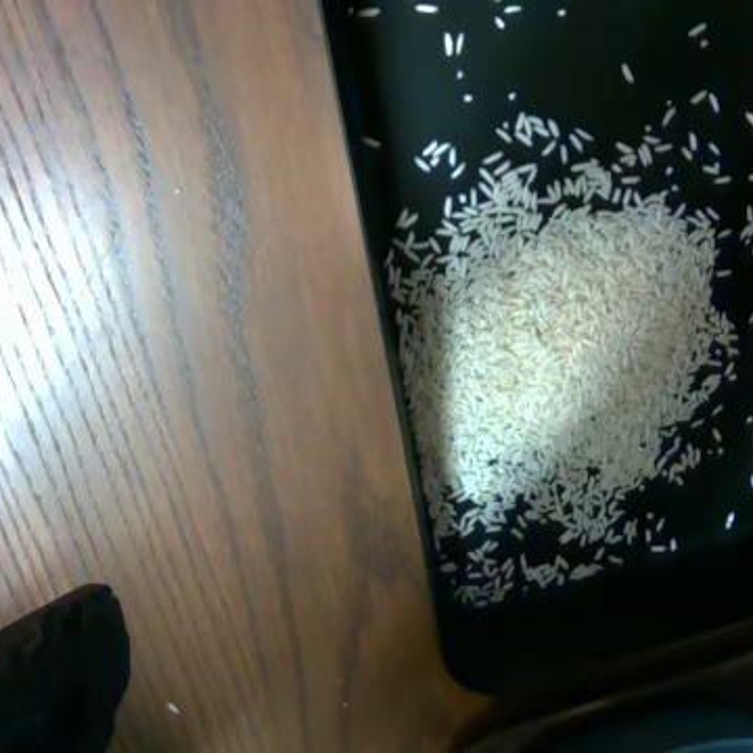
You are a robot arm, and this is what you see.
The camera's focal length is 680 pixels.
the black tray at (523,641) offset left or right of the fingertips: Right by 3 centimeters
forward fingertip travel left to the black tray: 13 centimeters
